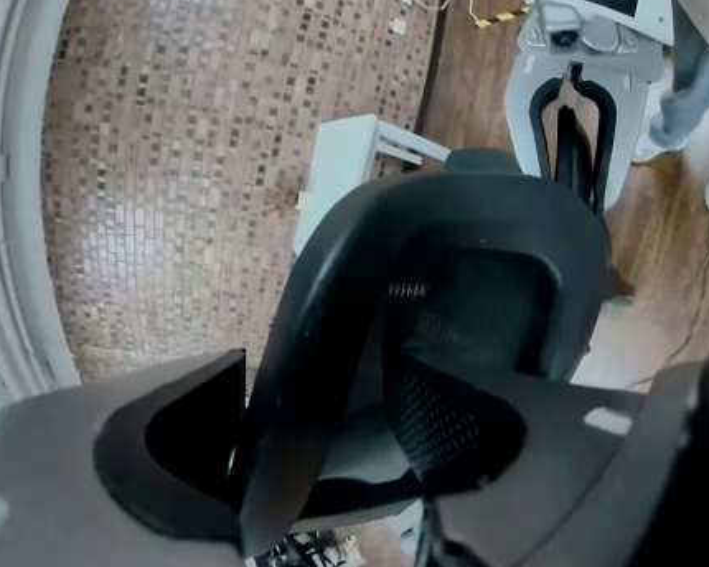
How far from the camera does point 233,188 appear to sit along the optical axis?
47.93 inches

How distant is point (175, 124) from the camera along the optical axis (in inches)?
35.40

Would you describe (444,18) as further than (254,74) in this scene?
Yes

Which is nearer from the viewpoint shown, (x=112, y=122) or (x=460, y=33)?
(x=112, y=122)

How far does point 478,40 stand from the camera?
1.02 metres

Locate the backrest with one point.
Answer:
[454, 295]

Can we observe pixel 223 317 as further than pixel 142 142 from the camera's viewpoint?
Yes

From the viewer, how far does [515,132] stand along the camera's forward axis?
0.15 meters

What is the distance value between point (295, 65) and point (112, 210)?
1.33 metres

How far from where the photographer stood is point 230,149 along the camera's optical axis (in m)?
1.10

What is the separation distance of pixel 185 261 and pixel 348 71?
1529mm

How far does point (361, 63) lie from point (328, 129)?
537mm

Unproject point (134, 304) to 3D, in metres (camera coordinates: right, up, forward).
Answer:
(-1.405, -0.199, 1.271)

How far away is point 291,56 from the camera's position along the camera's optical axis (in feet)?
3.16

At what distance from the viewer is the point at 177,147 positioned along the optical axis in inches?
37.96

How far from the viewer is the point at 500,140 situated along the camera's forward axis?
1.09m

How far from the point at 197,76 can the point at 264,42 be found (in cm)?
41.1

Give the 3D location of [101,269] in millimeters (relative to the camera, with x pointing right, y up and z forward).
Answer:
(-1516, 8, 1068)
